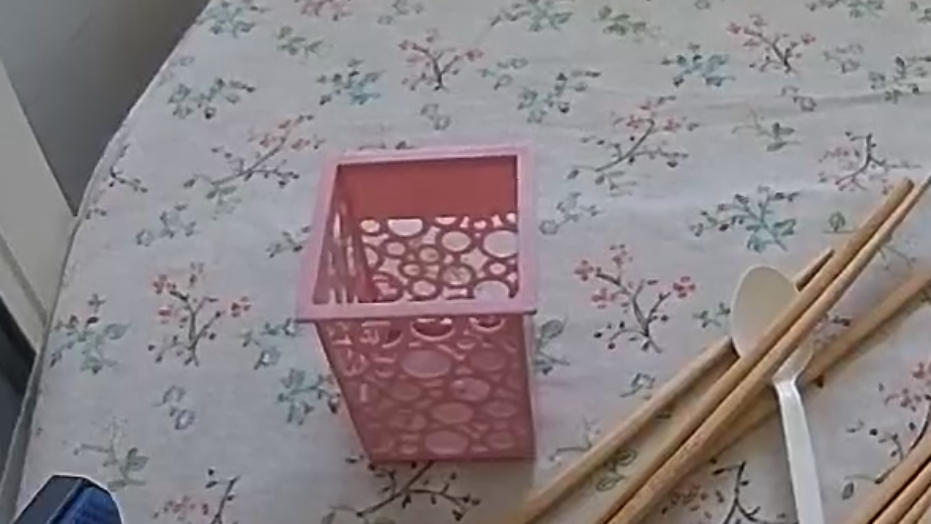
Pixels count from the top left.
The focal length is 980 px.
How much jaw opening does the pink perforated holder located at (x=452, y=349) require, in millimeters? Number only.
75
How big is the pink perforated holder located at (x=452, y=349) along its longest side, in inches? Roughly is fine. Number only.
5
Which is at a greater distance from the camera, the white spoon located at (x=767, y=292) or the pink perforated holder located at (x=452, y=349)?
white spoon
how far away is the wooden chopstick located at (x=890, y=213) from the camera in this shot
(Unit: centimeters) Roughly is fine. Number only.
43
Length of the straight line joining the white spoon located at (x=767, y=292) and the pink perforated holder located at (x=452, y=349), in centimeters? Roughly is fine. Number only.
15
